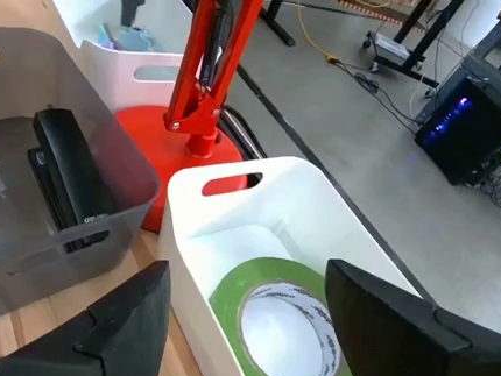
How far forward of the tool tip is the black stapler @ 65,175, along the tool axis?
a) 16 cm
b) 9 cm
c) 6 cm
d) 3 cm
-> a
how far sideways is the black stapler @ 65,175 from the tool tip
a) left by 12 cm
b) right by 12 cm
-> a
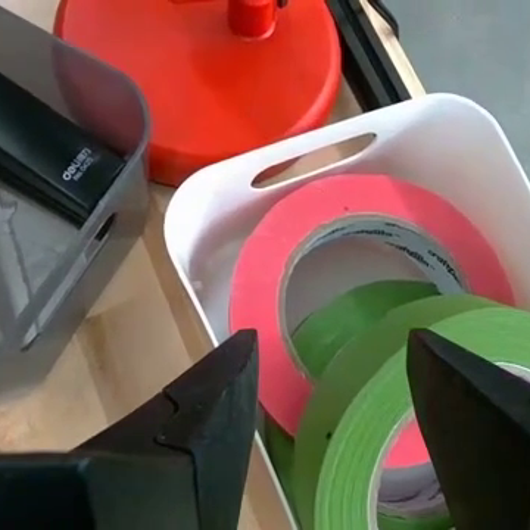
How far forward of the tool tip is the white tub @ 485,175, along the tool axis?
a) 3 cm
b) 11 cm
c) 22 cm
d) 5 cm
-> b
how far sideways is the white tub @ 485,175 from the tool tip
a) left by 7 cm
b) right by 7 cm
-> b
